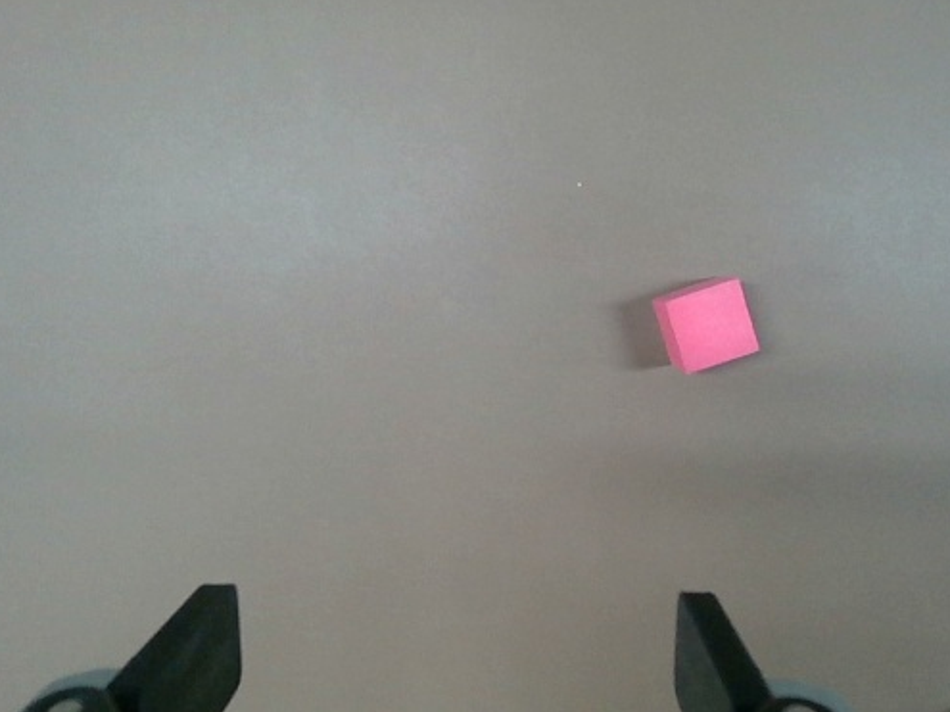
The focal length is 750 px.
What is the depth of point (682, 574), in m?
0.657
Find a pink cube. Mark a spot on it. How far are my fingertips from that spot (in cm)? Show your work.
Where the fingertips would meet: pixel (458, 634), depth ≈ 16.4 cm
Pink cube: pixel (705, 317), depth ≈ 57.5 cm
Forward = object depth - fingertip depth = 57.5 - 16.4 = 41.1 cm
Right of the fingertips ≈ 16.5 cm
Down from the fingertips ≈ -9.0 cm
Straight-line distance = sqrt(forward^2 + right^2 + down^2) = sqrt(41.1^2 + 16.5^2 + (-9.0)^2) = 45.2 cm
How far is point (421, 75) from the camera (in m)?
0.616
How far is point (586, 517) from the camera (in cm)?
65.4
